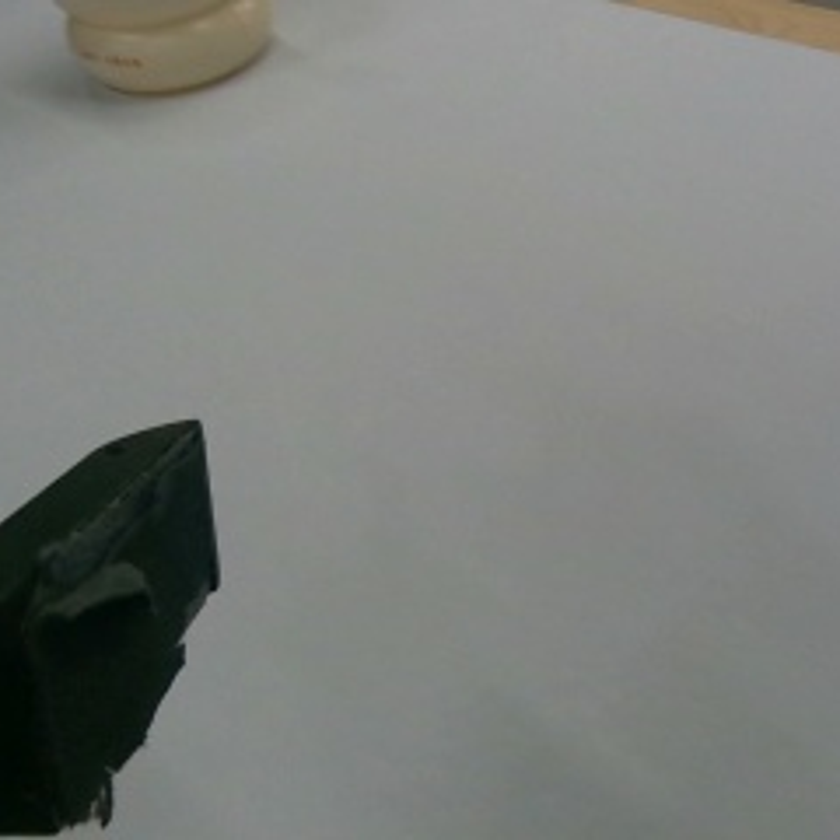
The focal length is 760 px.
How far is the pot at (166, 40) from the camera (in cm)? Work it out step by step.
True span ≈ 9.3 cm
Edge pixels: (71, 47), (267, 47)
Apparent span = 267 − 71 = 196 px
Distance from the camera = focal length × true span / apparent span = 760 × 9.3 / 196 = 36.1 cm
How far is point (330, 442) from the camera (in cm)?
22.1
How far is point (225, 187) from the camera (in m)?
0.32
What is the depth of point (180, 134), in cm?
35.1
